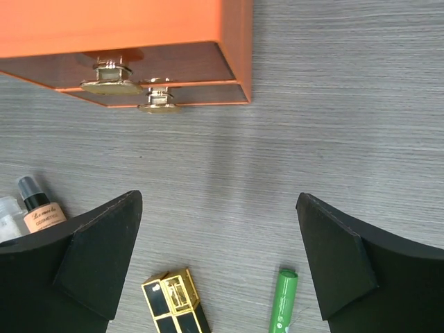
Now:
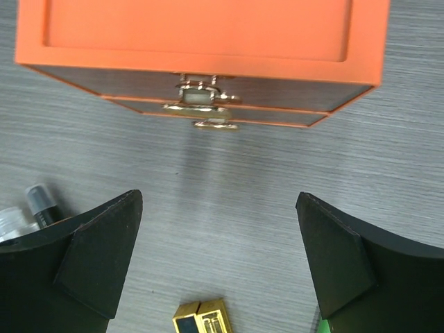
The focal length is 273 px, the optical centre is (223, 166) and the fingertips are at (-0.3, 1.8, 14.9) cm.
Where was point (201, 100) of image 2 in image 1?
[113, 77]
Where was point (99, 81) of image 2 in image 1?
[45, 73]
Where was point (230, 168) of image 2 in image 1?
[185, 147]
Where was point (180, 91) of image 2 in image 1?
[97, 71]
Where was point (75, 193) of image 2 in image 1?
[59, 182]
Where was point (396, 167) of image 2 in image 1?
[335, 132]
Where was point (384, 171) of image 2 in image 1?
[324, 136]
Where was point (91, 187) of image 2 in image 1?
[72, 176]
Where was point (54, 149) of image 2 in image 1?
[41, 146]
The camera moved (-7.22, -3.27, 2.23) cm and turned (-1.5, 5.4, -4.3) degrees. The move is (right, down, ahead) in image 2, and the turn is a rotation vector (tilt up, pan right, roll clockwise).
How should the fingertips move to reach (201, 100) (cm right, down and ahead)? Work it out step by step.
Match in image 1: (113, 77)
Lens distortion: small
Corrected for the turn = (113, 77) rotated by (1.5, -5.4, 4.3) degrees = (88, 56)
Disparity in x = 88 − 201 = -113 px
Pixels from centre = 88 − 223 = -135 px
Depth = (focal length × move right − pixels from centre × move ahead) ÷ disparity = (273 × (-7.22) − (-135) × 2.23) ÷ (-113) = (-1971.06 − (-301.05)) ÷ (-113) = -1670.01 ÷ (-113) = 14.8 cm
Right of the camera = (x − centre x) × depth ÷ focal length = (201 − 223) × 14.8 ÷ 273 = -1.2 cm
Down from the camera = (y − centre y) × depth ÷ focal length = (100 − 166) × 14.8 ÷ 273 = -3.6 cm
Offset = (right, down, depth) − fingertips = (-1.2, -3.6, 14.8) − (-0.3, 1.8, 14.9) = (-0.9, -5.4, -0.1) cm
Between the fingers? no
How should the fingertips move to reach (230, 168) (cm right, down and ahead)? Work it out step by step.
Match in image 1: (185, 147)
Lens distortion: small
Corrected for the turn = (185, 147) rotated by (1.5, -5.4, 4.3) degrees = (160, 136)
Disparity in x = 160 − 230 = -70 px
Pixels from centre = 160 − 223 = -63 px
Depth = (focal length × move right − pixels from centre × move ahead) ÷ disparity = (273 × (-7.22) − (-63) × 2.23) ÷ (-70) = (-1971.06 − (-140.49)) ÷ (-70) = -1830.57 ÷ (-70) = 26.2 cm
Right of the camera = (x − centre x) × depth ÷ focal length = (230 − 223) × 26.2 ÷ 273 = 0.7 cm
Down from the camera = (y − centre y) × depth ÷ focal length = (168 − 166) × 26.2 ÷ 273 = 0.2 cm
Offset = (right, down, depth) − fingertips = (0.7, 0.2, 26.2) − (-0.3, 1.8, 14.9) = (1.0, -1.6, 11.3) cm
Between the fingers? no
